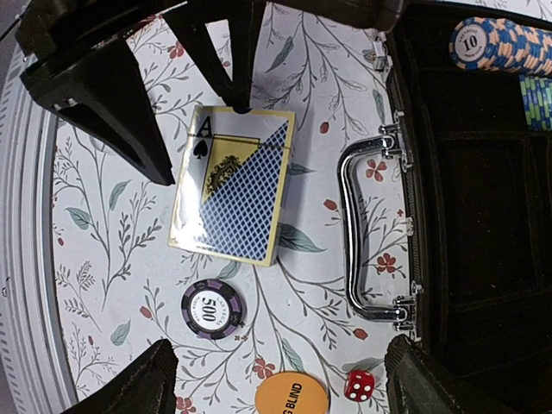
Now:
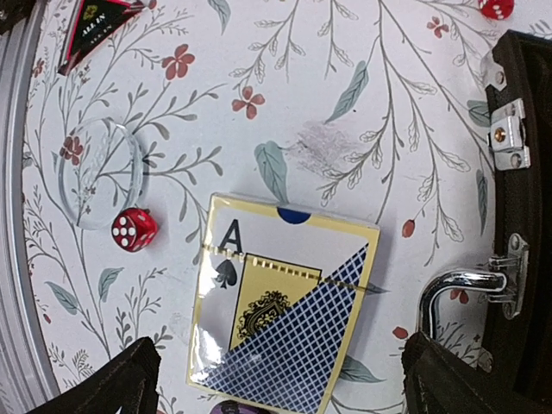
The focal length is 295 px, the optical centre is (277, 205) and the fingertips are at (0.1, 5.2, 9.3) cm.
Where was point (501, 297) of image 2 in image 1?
[394, 151]
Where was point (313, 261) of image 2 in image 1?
[254, 134]
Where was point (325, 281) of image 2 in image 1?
[262, 145]
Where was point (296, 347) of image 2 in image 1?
[245, 195]
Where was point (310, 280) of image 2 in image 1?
[252, 146]
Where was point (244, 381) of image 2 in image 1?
[210, 231]
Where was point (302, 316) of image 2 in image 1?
[248, 171]
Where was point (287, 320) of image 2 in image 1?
[239, 175]
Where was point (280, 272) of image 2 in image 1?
[234, 143]
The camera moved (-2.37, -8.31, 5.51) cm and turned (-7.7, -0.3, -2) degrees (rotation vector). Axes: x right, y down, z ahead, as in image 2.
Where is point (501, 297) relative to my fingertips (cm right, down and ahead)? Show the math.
Same point in image 1: (394, 151)
Lens distortion: too large to triangulate
Depth ≈ 8.9 cm
Right of the camera ≈ 8.8 cm
Down from the camera ≈ 3.6 cm
Offset = (right, down, depth) − fingertips = (8.8, 3.6, 8.9) − (0.1, 5.2, 9.3) = (8.7, -1.6, -0.4) cm
Would the fingertips close on that exact spot? no
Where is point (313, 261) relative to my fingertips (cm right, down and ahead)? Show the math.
Same point in image 1: (254, 134)
Lens distortion: small
Without the rotation = (254, 134) rotated by (7.7, 0.3, 2) degrees = (258, 90)
Parallax in y = 90 − 261 = -171 px
Pixels from centre = 90 − 205 = -115 px
Depth = (focal length × move down − pixels from centre × move ahead) / parallax = (295 × (-8.31) − (-115) × 5.51) / (-171) = (-2451.45 − (-633.65)) / (-171) = -1817.8 / (-171) = 10.6 cm
Right of the camera = (x − centre x) × depth / focal length = (313 − 277) × 10.6 / 295 = 1.3 cm
Down from the camera = (y − centre y) × depth / focal length = (261 − 205) × 10.6 / 295 = 2.0 cm
Offset = (right, down, depth) − fingertips = (1.3, 2.0, 10.6) − (0.1, 5.2, 9.3) = (1.2, -3.2, 1.3) cm
Would the fingertips close on that exact spot? no
